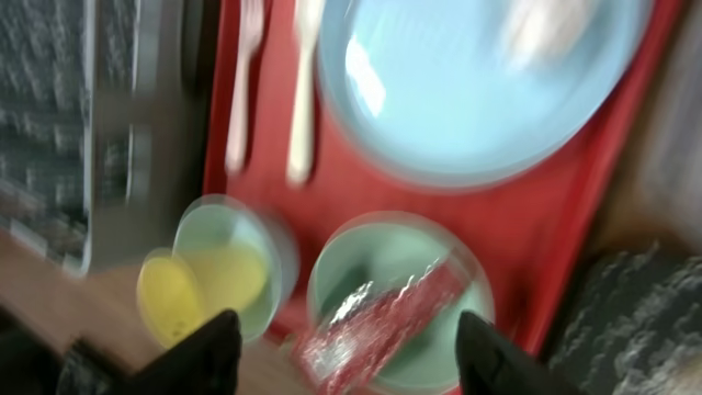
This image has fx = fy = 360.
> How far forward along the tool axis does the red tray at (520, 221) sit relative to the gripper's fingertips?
13.2 centimeters.
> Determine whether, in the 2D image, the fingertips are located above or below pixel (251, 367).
Above.
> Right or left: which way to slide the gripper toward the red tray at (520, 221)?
Right.
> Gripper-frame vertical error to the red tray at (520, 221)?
Down: 3.9 centimeters.
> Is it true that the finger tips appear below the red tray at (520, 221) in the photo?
Yes.
